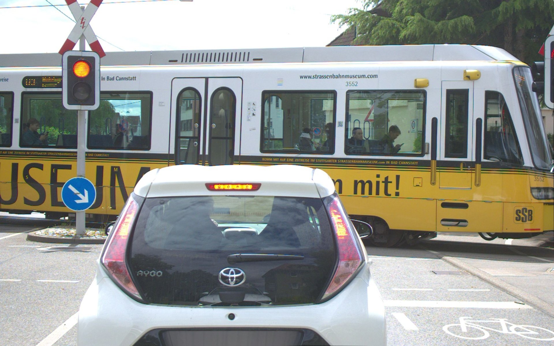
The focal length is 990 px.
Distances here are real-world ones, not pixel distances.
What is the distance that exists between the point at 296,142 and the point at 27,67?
598 cm

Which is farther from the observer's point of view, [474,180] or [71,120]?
[71,120]

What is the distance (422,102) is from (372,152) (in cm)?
275

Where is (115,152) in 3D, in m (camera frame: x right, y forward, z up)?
(-3.22, 19.97, 0.34)

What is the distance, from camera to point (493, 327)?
362 inches

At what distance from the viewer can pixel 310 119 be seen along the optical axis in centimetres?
1823

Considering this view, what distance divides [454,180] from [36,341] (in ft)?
34.7

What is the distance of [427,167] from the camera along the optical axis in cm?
1744

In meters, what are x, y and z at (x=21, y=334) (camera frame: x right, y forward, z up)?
(-2.16, 8.42, -1.39)

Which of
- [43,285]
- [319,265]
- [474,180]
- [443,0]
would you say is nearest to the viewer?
[319,265]

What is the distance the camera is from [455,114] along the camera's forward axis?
17300mm

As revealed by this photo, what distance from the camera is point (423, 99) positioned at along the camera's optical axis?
17490 millimetres

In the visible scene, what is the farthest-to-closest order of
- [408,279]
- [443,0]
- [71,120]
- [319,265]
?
[443,0]
[71,120]
[408,279]
[319,265]

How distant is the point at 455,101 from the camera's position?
56.7ft

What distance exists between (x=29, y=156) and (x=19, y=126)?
29.2 inches

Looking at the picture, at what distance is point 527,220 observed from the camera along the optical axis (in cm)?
1732

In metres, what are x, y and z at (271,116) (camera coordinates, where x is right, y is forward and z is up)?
(-0.08, 21.09, 1.12)

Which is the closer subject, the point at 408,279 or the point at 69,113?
the point at 408,279

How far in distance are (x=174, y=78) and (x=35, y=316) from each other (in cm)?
1072

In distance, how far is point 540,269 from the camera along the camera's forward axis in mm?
14241

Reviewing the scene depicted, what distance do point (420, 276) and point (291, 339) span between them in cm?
887

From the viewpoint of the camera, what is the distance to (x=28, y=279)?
12041 millimetres

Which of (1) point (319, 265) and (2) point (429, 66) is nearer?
(1) point (319, 265)
